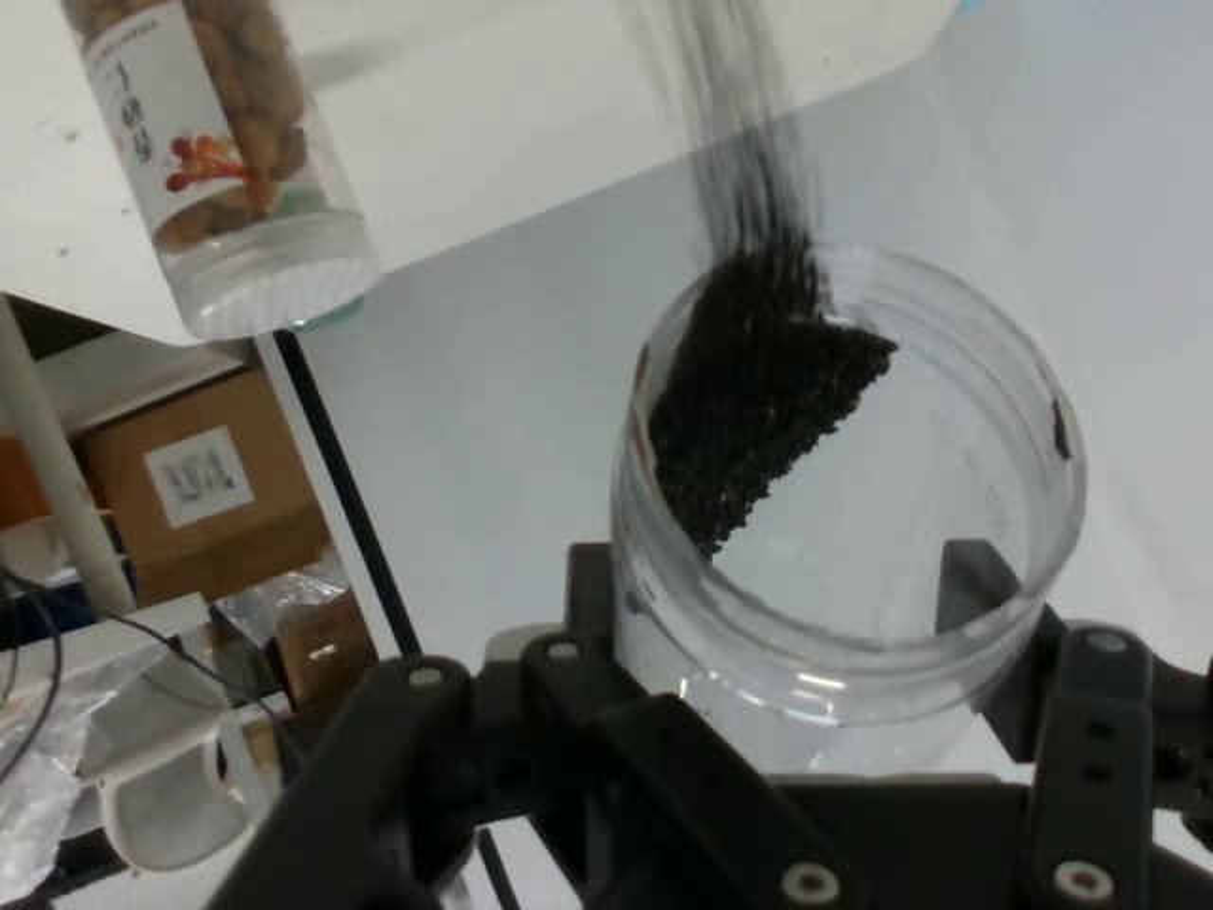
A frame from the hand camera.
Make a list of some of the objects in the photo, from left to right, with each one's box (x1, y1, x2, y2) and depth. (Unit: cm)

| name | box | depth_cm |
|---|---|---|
| clear plastic bag | [0, 643, 163, 904] | 175.3 |
| jar of brown snacks | [63, 0, 379, 339] | 34.0 |
| brown cardboard box | [81, 370, 328, 605] | 137.0 |
| clear plastic bag | [214, 548, 349, 648] | 146.2 |
| brown cardboard box | [275, 592, 377, 707] | 190.2 |

